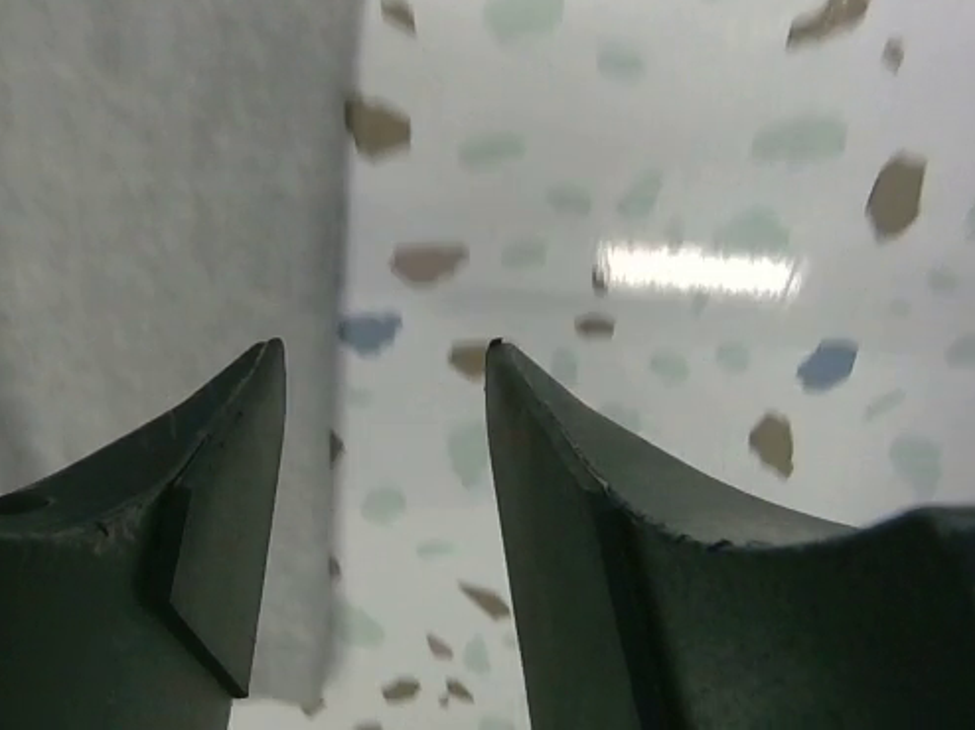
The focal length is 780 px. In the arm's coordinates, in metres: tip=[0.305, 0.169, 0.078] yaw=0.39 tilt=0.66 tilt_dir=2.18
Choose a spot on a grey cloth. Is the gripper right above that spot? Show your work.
Grey cloth: at (52, 10)
Spot straight below the gripper: (425, 281)
Error right in the image ≈ -0.099 m
Error up in the image ≈ 0.071 m
Image right, in the arm's axes = (cos(yaw), sin(yaw)) = (cos(0.39), sin(0.39)) = (0.925, 0.380)
Image up, in the arm's axes = (-sin(yaw), cos(yaw)) = (-0.380, 0.925)
Move = error right × image right + error up × image up = -0.099 × (0.925, 0.380) + 0.071 × (-0.380, 0.925) = (-0.119, 0.028) m
Goal = tip + move = (0.305, 0.169) + (-0.119, 0.028) = (0.186, 0.197) m
Length of the move = √((-0.119)² + 0.028²) = 0.122 m
Lined up (within 0.02 m)? 0.122 ≥ 0.02, so no
